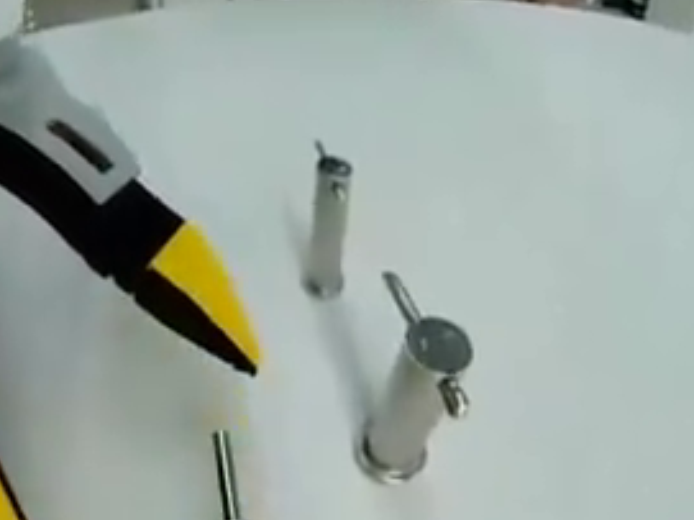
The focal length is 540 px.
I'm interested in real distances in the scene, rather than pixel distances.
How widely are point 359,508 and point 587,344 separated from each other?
0.134 m

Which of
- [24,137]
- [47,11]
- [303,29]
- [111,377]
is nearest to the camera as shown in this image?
[24,137]

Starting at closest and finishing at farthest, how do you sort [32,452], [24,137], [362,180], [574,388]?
[24,137] < [32,452] < [574,388] < [362,180]

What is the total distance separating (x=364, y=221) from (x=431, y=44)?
0.887 ft

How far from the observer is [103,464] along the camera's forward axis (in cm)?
16.7

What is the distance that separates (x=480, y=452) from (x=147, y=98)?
30.8cm

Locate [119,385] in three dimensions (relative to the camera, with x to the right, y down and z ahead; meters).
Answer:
(-0.086, 0.048, 0.191)

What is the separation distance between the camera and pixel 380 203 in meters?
0.288

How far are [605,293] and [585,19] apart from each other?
54.3 cm

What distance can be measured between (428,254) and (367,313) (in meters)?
0.051

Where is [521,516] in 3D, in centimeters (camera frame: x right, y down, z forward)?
(6.8, 8.9, 17.4)

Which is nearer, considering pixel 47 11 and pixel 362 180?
pixel 362 180

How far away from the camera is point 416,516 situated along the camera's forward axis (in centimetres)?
17.1

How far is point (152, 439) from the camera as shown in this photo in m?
0.177

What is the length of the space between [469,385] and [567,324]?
2.62 inches

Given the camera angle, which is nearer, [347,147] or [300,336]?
[300,336]

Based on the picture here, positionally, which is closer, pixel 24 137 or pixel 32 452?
pixel 24 137

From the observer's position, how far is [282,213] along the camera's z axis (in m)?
0.273

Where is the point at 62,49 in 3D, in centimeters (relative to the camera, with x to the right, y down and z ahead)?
(-24.4, -19.7, 41.5)

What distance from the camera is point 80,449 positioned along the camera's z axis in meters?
0.168

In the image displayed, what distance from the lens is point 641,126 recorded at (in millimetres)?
416

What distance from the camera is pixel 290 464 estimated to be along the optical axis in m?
0.179

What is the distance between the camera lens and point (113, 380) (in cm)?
19.2
